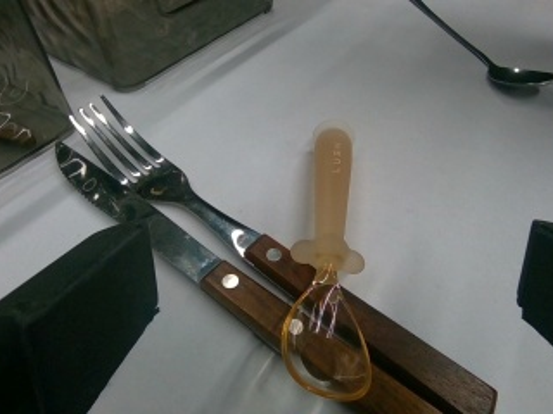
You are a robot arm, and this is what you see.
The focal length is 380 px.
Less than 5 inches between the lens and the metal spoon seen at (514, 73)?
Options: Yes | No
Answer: No
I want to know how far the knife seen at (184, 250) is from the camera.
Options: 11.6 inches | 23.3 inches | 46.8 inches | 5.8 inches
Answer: 5.8 inches
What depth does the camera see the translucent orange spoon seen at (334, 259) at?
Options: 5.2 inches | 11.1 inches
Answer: 5.2 inches
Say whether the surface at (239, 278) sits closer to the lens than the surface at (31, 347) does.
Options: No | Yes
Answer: No
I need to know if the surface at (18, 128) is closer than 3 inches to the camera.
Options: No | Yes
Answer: No
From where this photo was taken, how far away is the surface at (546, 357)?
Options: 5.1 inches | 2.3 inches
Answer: 5.1 inches
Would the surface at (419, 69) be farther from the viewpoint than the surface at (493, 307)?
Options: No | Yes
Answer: Yes
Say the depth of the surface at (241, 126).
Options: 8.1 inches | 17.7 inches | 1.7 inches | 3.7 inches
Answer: 8.1 inches
